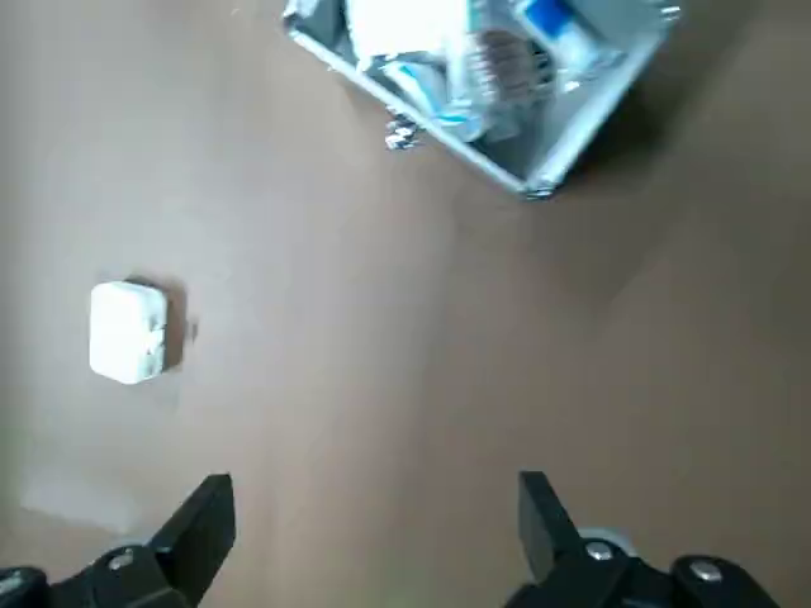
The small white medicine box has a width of 3.1 inches.
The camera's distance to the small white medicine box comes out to 21.7 inches.
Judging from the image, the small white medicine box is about 4.7 inches long.
